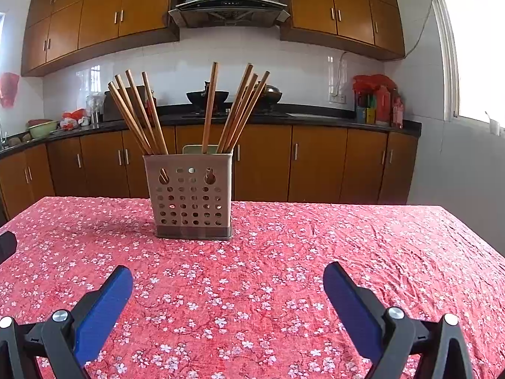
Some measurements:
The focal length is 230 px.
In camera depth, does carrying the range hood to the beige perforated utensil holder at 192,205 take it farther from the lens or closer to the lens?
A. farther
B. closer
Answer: B. closer
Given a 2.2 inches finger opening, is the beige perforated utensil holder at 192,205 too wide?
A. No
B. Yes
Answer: B. Yes
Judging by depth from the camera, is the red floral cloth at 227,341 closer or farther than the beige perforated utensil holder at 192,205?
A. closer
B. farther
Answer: A. closer
